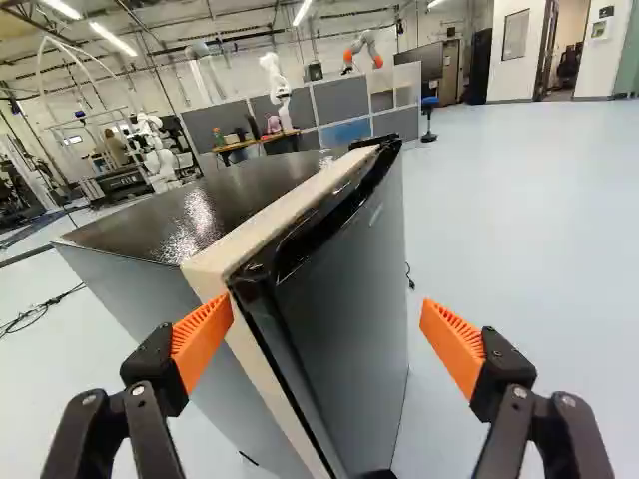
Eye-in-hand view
Estimate the distance between the camera and the door near (350, 298).
That's 1.0 feet.
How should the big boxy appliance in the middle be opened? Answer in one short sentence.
Hook into the black recess along the top edge of its front and pull gently outward.
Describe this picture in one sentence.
A gripper with orange ribbed pads is in front of what looks like a small fridge with a black top and a grey front, in a large workshop with a pale floor.
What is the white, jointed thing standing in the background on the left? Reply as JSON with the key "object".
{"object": "robot arm"}
